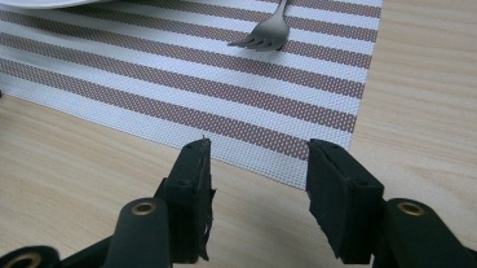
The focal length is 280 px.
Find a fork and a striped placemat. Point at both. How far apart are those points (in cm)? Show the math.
Fork: at (266, 39), depth ~ 17.8 cm
Striped placemat: at (127, 61), depth ~ 19.0 cm
Gap across the image ~ 9.4 cm
Depth gap = 19.0 - 17.8 = 1.2 cm
Straight-line distance = sqrt(gap across the image**2 + depth gap**2) = sqrt(9.4**2 + 1.2**2) = 9.5 cm
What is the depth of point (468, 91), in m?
0.15
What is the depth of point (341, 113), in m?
0.15
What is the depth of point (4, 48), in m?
0.21
